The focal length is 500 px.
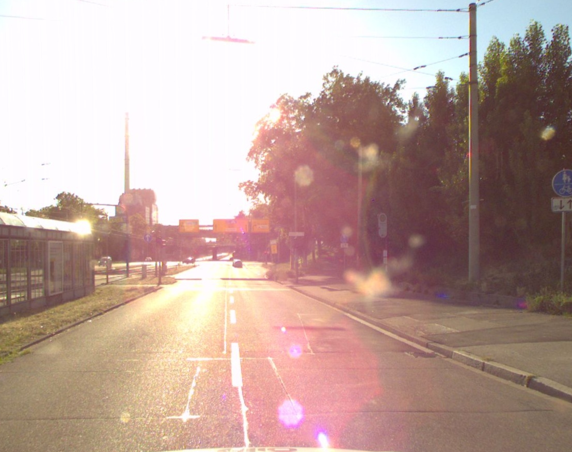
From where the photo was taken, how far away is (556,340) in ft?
26.8

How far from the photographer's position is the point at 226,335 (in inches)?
385

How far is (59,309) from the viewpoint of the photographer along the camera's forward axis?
14.5 m

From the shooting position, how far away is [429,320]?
1142 centimetres

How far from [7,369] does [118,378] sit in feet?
5.63

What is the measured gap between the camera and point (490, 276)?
57.8ft

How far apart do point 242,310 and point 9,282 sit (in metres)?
6.72

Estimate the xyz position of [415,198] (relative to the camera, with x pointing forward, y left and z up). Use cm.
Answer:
(2515, -620, 123)

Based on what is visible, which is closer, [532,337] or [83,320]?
[532,337]

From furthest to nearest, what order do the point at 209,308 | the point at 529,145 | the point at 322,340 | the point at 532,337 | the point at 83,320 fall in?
the point at 529,145 > the point at 209,308 > the point at 83,320 > the point at 322,340 > the point at 532,337

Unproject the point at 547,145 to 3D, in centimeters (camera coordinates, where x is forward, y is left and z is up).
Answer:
(1863, -912, 274)

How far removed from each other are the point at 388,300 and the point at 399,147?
12743mm

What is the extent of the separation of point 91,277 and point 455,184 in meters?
15.5

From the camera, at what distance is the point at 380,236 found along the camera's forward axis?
77.4ft

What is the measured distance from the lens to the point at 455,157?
21.5 m

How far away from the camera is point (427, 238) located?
27.4 meters

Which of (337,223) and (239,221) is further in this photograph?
(239,221)

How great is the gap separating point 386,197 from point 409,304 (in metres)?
13.8

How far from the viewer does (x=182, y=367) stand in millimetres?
6979

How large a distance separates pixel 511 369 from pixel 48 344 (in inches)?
298

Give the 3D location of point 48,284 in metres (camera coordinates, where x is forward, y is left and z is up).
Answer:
(16.28, 8.09, -1.96)

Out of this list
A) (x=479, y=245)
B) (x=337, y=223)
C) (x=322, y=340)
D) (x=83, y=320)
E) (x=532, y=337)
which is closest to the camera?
(x=532, y=337)

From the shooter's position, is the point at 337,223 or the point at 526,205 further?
the point at 337,223
